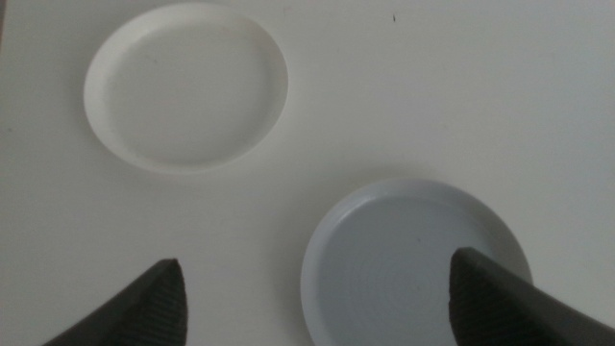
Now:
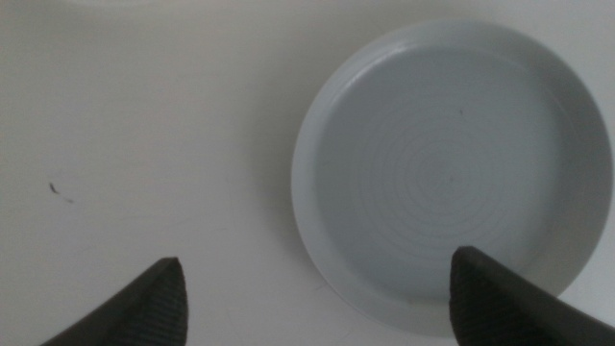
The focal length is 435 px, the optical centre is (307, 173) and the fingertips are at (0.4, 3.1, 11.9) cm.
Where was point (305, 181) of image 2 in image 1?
[310, 290]
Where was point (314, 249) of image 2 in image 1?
[317, 340]
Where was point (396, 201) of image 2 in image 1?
[378, 305]
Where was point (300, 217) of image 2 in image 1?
[306, 316]
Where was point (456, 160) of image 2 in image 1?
[420, 274]
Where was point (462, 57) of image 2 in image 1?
[415, 202]
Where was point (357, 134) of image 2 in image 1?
[347, 255]
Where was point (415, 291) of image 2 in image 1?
out of view
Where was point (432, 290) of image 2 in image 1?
out of view
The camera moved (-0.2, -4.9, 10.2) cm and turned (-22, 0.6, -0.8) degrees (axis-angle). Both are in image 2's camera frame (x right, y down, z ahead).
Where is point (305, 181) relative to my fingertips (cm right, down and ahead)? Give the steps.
Match in image 1: (310, 290)
Lens distortion: small
Without the rotation = (310, 290) rotated by (22, -0.6, 0.8) degrees = (305, 120)
Disparity in y = 120 - 181 = -61 px
Pixels from centre = 120 - 173 = -53 px
Depth = (focal length · move down - pixels from centre · move ahead) / disparity = (435 · (-4.9) - (-53) · 10.2) / (-61) = (-2131.5 - (-540.6)) / (-61) = -1590.9 / (-61) = 26.1 cm
Right of the camera = (x - centre x) · depth / focal length = (305 - 307) · 26.1 / 435 = -0.1 cm
Down from the camera = (y - centre y) · depth / focal length = (181 - 173) · 26.1 / 435 = 0.5 cm
Offset = (right, down, depth) - fingertips = (-0.1, 0.5, 26.1) - (0.4, 3.1, 11.9) = (-0.5, -2.6, 14.2) cm
If I closed now, would that point be between the fingertips? no
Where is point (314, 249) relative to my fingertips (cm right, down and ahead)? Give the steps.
Match in image 1: (317, 340)
Lens distortion: small
Without the rotation = (317, 340) rotated by (22, -0.6, 0.8) degrees = (311, 165)
Disparity in y = 165 - 249 = -84 px
Pixels from centre = 165 - 173 = -8 px
Depth = (focal length · move down - pixels from centre · move ahead) / disparity = (435 · (-4.9) - (-8) · 10.2) / (-84) = (-2131.5 - (-81.6)) / (-84) = -2049.9 / (-84) = 24.4 cm
Right of the camera = (x - centre x) · depth / focal length = (314 - 307) · 24.4 / 435 = 0.4 cm
Down from the camera = (y - centre y) · depth / focal length = (249 - 173) · 24.4 / 435 = 4.3 cm
Offset = (right, down, depth) - fingertips = (0.4, 4.3, 24.4) - (0.4, 3.1, 11.9) = (0.0, 1.2, 12.5) cm
If I closed now, would that point be between the fingertips? no
